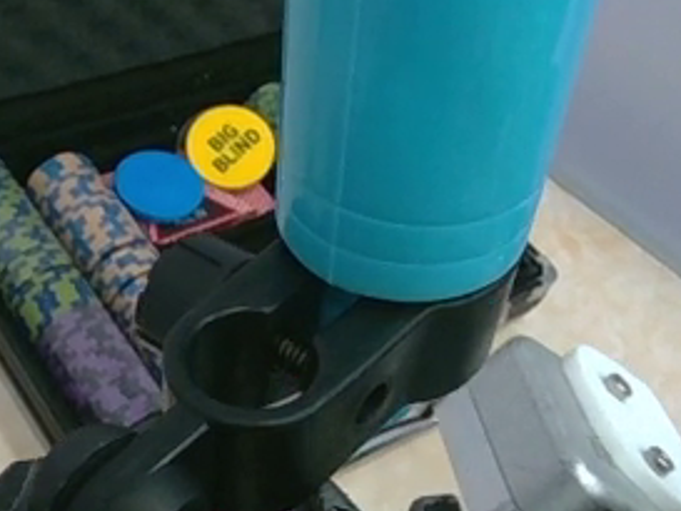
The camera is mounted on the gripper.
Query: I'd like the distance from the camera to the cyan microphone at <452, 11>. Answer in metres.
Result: 0.10 m
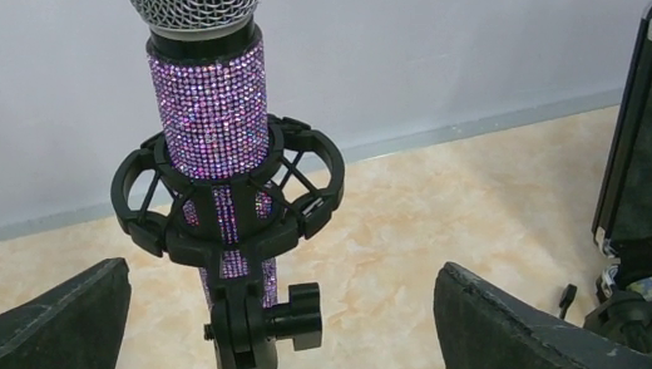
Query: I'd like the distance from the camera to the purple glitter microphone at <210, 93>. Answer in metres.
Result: 0.18 m
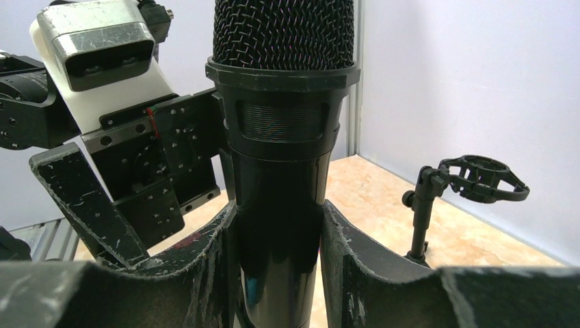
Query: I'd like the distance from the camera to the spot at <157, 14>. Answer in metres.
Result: 0.15 m
